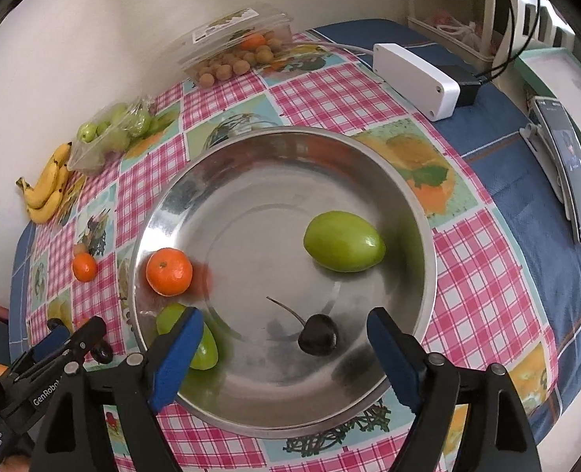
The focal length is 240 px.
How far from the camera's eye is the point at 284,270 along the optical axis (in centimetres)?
18.0

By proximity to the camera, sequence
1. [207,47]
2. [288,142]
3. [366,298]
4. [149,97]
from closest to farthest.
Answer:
[366,298]
[288,142]
[207,47]
[149,97]

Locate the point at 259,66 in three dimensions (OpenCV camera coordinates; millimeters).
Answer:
(-46, -265, 306)

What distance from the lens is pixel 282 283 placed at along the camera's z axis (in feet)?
0.580

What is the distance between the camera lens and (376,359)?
0.418 ft

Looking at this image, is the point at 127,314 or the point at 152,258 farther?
the point at 127,314

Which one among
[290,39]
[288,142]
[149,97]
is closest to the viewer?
[288,142]

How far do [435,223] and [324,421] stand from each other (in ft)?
0.523

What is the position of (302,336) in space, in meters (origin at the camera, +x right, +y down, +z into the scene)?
(0.008, 0.063, 0.143)

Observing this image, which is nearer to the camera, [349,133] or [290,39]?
[349,133]

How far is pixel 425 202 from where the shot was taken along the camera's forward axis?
0.173 meters

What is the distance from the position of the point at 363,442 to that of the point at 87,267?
331mm

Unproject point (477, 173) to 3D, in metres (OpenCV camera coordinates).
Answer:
(0.174, -0.060, 0.170)

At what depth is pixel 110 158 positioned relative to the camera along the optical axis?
1.005ft

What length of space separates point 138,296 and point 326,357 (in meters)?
0.158

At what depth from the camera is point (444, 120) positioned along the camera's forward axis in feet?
0.654

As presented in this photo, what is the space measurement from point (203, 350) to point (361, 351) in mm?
108

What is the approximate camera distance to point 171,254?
0.571ft

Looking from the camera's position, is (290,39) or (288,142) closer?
(288,142)

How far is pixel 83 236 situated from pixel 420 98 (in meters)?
0.484

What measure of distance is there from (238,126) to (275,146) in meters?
0.088

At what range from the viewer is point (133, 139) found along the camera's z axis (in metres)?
0.308

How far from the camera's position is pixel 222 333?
0.172 m
